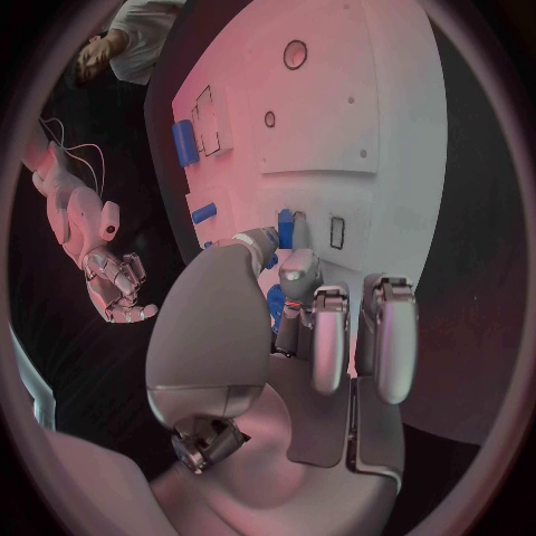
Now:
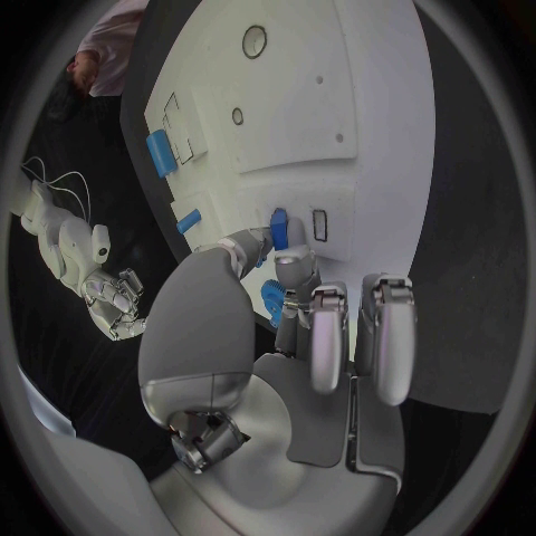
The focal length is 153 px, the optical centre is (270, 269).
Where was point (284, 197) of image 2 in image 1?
[304, 201]
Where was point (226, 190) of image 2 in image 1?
[246, 188]
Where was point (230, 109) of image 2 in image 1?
[263, 112]
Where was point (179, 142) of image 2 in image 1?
[206, 134]
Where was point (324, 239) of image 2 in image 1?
[339, 247]
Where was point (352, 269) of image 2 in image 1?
[362, 280]
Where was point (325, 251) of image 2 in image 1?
[338, 259]
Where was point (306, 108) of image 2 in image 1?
[336, 123]
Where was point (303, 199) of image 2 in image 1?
[323, 205]
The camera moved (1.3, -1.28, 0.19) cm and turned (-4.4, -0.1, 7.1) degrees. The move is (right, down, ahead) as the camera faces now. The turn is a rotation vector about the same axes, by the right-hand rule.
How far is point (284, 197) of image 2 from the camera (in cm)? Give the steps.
Same point in image 1: (304, 201)
Lens distortion: too large to triangulate
Estimated depth: about 12.3 cm
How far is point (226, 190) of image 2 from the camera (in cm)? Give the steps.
Same point in image 1: (246, 188)
Lens distortion: too large to triangulate
Estimated depth: about 16.3 cm
